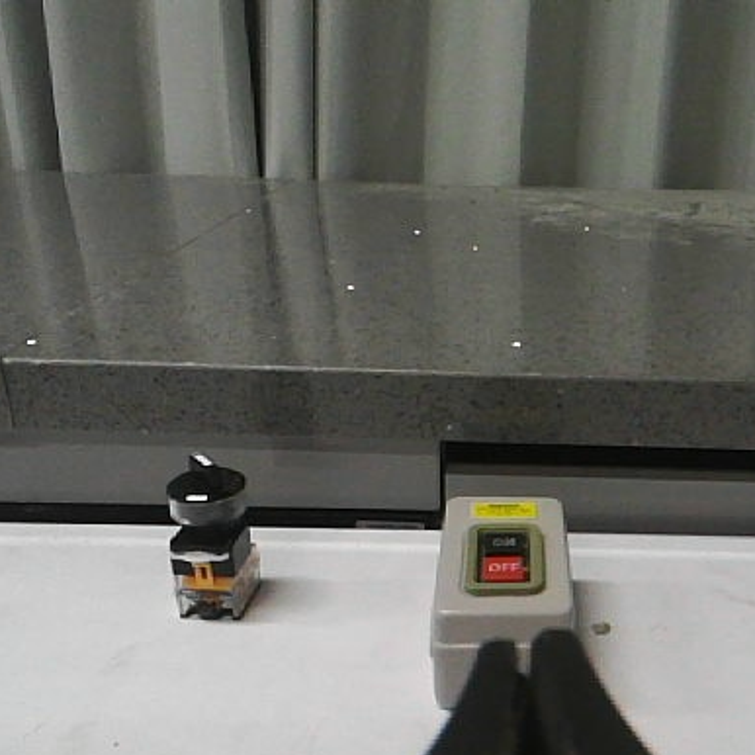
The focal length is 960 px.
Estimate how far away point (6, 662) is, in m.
0.423
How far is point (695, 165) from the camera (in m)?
1.123
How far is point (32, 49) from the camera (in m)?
1.046
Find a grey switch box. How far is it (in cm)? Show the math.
Pixel: (501, 613)
Edge pixels: (433, 603), (576, 603)
Size in the image = 576 - 433 = 143 px
Actual size ≈ 5.7 cm
Depth = focal length × actual size / size in the image = 960 × 5.7 / 143 = 38.3 cm
